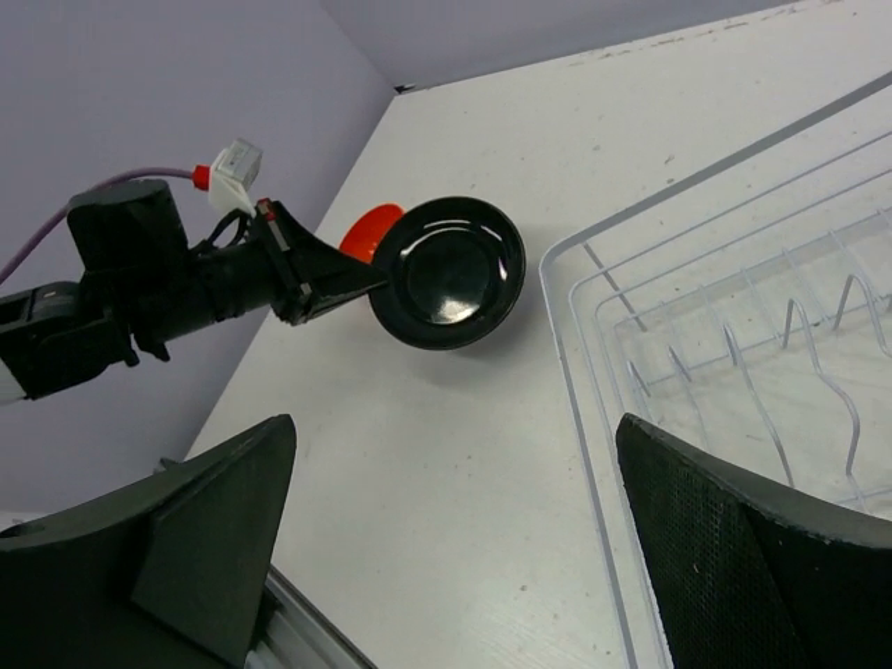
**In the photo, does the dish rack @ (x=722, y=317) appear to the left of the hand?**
no

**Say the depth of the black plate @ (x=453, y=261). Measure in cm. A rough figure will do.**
51 cm

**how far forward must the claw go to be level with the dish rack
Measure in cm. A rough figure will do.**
20 cm

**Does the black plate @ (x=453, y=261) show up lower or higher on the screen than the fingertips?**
higher

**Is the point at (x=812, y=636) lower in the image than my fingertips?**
yes

